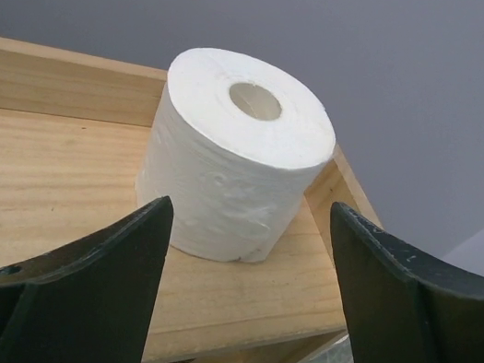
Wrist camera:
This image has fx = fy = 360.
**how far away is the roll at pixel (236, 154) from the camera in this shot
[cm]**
Close to 18.5 centimetres.

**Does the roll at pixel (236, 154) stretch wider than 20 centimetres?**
No

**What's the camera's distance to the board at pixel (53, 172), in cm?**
Depth: 24.5 centimetres.

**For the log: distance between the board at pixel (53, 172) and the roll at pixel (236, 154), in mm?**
It's about 144 millimetres.

